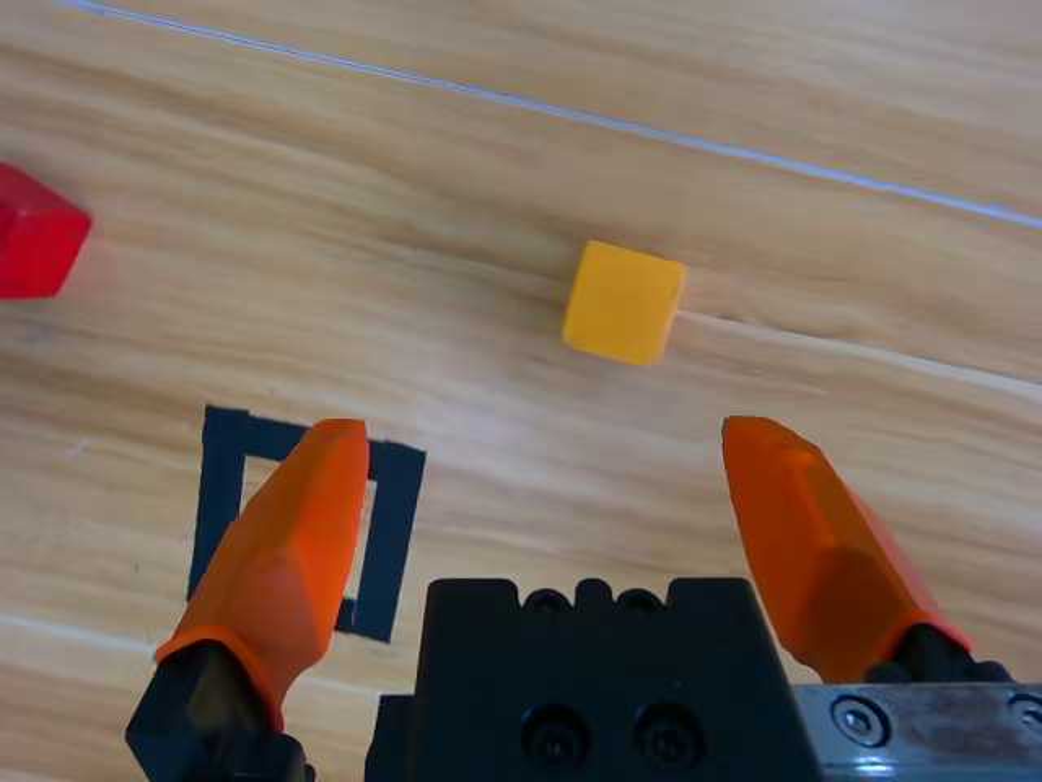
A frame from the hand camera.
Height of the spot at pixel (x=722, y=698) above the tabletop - 22 cm
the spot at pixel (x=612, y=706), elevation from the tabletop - 22 cm
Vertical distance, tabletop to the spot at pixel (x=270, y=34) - 0 cm
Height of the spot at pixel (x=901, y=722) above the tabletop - 21 cm
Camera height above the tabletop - 28 cm
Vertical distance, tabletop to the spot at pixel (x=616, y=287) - 4 cm
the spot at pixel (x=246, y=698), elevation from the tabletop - 20 cm
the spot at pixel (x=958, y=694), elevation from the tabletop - 21 cm
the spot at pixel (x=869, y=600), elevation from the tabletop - 19 cm
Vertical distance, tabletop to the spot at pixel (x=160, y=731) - 22 cm
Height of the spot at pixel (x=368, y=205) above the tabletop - 0 cm
